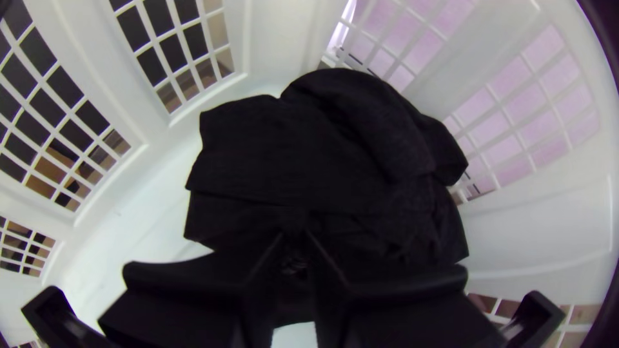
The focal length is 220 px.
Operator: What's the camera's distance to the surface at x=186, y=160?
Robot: 196 millimetres, roughly.
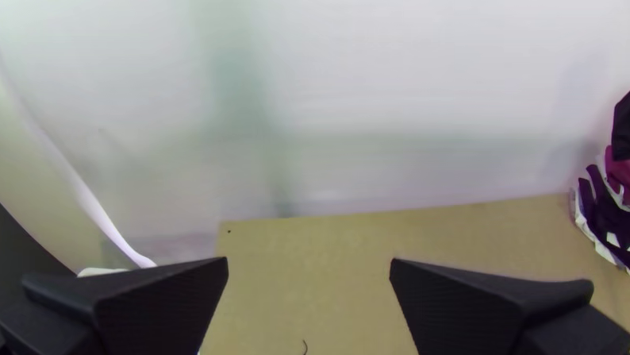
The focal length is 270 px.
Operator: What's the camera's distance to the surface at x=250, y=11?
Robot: 347 millimetres, roughly.
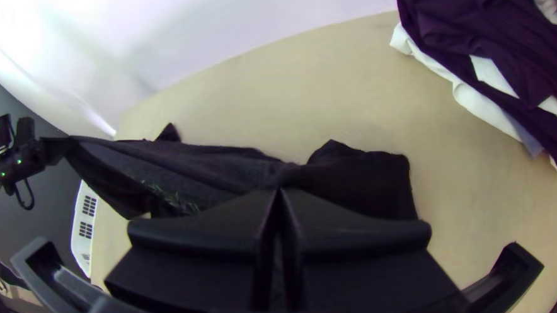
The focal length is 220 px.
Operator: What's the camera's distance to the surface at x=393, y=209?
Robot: 179 millimetres, roughly.
